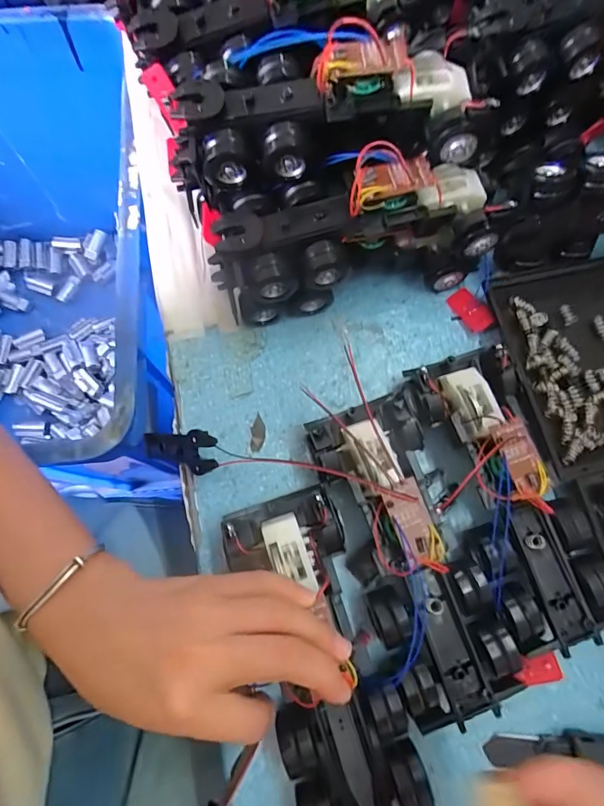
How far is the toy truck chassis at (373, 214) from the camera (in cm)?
30.4
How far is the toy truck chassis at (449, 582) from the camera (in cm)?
26.7
